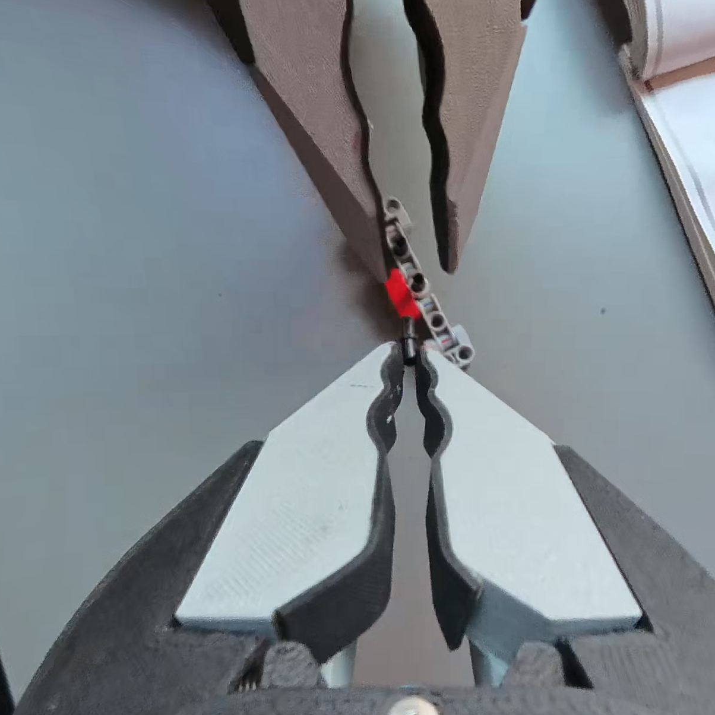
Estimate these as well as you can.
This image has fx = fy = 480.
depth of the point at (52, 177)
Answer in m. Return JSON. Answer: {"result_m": 0.222}
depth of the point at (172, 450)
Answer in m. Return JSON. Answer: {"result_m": 0.199}
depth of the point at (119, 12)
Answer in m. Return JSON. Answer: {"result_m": 0.229}
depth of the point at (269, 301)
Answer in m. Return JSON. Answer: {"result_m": 0.203}
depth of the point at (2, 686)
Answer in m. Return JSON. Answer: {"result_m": 0.291}
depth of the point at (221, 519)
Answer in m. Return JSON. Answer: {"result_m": 0.079}
